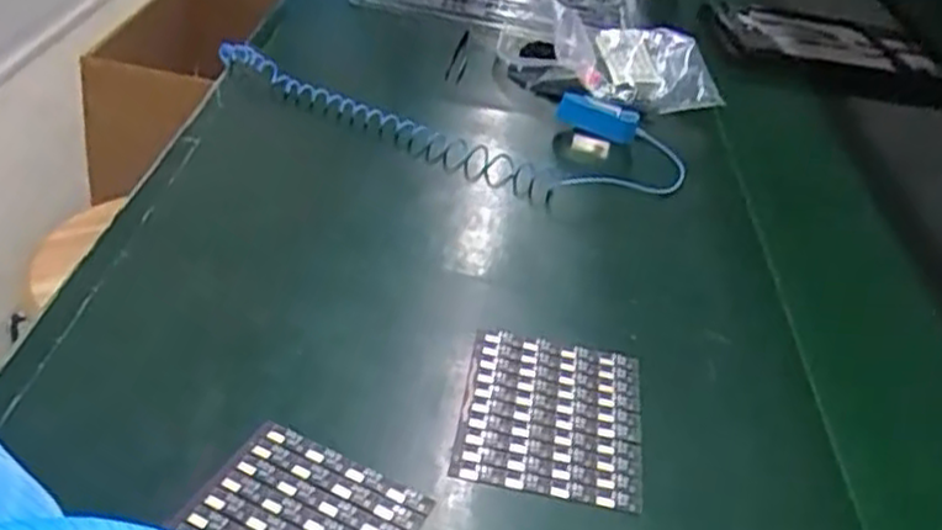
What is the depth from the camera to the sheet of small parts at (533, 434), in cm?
40.4
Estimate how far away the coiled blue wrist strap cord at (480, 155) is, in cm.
64.9
